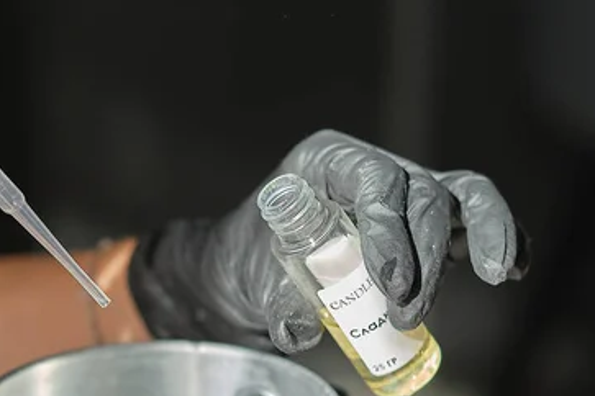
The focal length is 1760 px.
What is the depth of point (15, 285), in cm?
87.5
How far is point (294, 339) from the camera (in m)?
0.645
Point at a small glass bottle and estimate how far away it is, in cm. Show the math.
Pixel: (345, 288)
Edges: (271, 182), (415, 391)
Size in pixels = √((415 − 271)² + (391 − 182)²) = 254 px
Actual size ≈ 8.9 cm
Distance = focal length × actual size / size in pixels = 1760 × 8.9 / 254 = 61.7 cm
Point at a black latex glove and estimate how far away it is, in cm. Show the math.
Pixel: (389, 229)
Edges: (133, 295), (507, 207)
Size in pixels = √((507 − 133)² + (295 − 207)²) = 384 px
Actual size ≈ 14.1 cm
Distance = focal length × actual size / size in pixels = 1760 × 14.1 / 384 = 64.6 cm
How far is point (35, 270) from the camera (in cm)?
88.3
